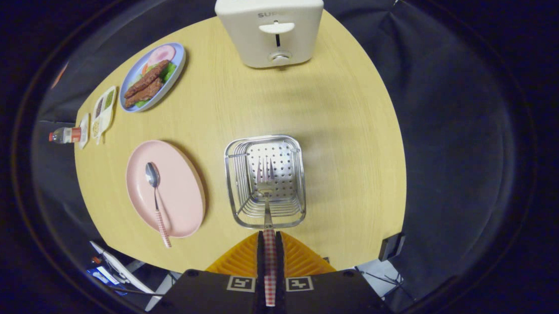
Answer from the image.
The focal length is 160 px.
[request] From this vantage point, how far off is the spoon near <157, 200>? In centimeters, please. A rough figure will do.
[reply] roughly 24 cm
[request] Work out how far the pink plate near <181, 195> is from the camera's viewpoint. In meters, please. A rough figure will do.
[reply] roughly 0.24 m
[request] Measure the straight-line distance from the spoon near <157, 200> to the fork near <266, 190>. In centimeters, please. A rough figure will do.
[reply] roughly 23 cm
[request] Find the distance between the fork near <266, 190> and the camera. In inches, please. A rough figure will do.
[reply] roughly 9 in
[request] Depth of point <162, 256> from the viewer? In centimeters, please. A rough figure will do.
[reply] roughly 24 cm
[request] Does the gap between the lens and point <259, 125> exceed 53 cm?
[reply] no
